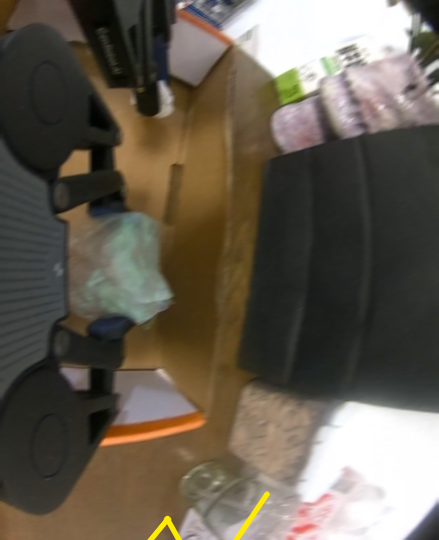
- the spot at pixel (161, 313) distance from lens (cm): 20
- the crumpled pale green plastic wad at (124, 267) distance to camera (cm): 11
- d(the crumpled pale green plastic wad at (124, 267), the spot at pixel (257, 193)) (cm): 22
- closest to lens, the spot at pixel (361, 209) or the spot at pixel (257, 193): spot at pixel (361, 209)
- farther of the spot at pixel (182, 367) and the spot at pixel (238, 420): spot at pixel (238, 420)
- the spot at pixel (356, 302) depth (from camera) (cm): 17
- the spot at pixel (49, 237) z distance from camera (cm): 5
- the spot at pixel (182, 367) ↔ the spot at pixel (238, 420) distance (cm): 14
